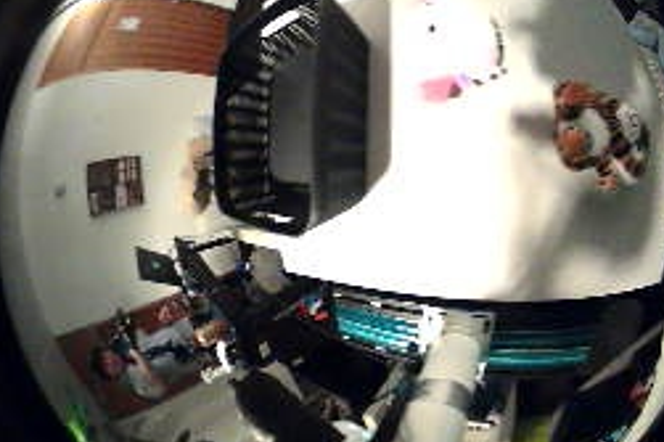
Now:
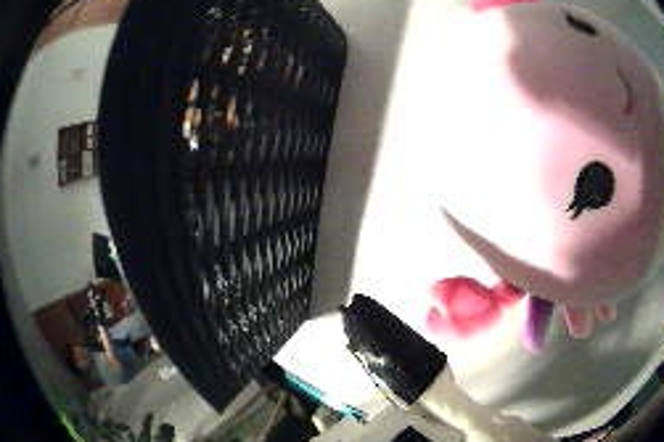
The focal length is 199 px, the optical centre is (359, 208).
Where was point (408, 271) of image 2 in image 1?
[419, 121]
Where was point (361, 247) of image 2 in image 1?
[393, 121]
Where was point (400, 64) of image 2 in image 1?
[393, 42]
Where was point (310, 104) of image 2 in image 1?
[360, 59]
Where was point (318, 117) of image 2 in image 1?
[363, 66]
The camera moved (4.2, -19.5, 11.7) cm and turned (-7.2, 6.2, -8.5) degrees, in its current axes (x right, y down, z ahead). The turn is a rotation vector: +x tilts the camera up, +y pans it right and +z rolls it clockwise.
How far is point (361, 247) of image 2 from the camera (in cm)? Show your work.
Match in image 1: (393, 121)
Lens distortion: small
With the camera's turn undone = (393, 121) rotated by (7.2, -6.2, 8.5) degrees = (388, 96)
Shift in y = 96 - 247 = -151 px
Pixels from centre = 96 - 208 = -112 px
Depth = (focal length × move down - pixels from centre × move ahead) / shift = (199 × (-19.5) - (-112) × 11.7) / (-151) = (-3880.5 - (-1310.4)) / (-151) = -2570.1 / (-151) = 17.0 cm
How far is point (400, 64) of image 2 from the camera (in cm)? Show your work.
Match in image 1: (393, 42)
Lens distortion: too large to triangulate
Depth ≈ 11.6 cm
